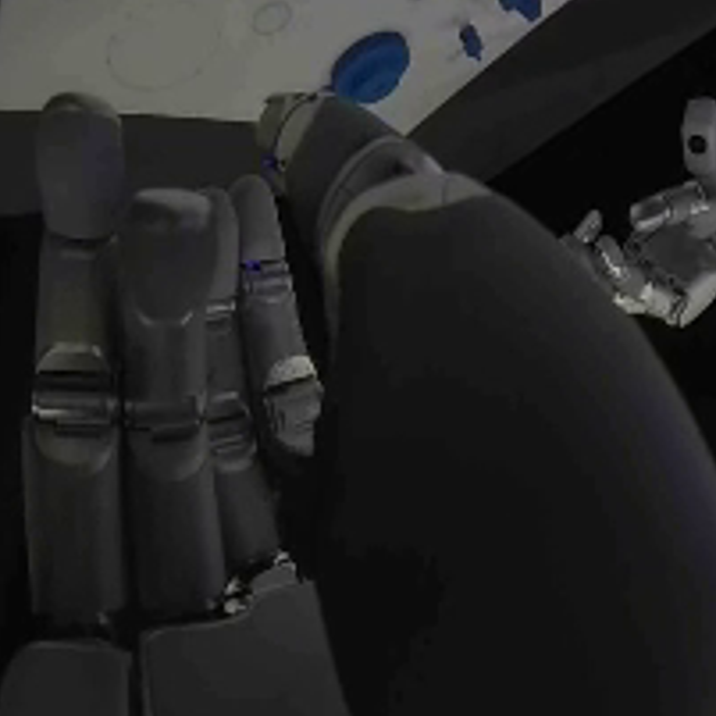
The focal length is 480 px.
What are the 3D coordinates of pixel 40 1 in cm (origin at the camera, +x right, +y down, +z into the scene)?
(-13.7, -11.5, 15.4)

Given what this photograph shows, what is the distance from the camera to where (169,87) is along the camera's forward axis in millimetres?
248

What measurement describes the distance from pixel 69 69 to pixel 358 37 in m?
0.179

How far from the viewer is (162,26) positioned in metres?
0.203

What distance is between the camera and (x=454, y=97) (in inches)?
17.12

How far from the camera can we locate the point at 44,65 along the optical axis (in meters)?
0.185

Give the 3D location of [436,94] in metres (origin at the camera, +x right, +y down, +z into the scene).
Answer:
(0.072, -0.194, 0.410)

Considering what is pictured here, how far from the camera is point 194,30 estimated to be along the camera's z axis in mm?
216

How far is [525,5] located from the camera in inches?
11.27

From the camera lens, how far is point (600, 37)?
1.425 feet

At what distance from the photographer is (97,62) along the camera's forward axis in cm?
20.3

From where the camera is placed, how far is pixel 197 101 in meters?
0.274

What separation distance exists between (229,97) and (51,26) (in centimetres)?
13.1

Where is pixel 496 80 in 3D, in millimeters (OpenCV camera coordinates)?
(140, -223, 435)
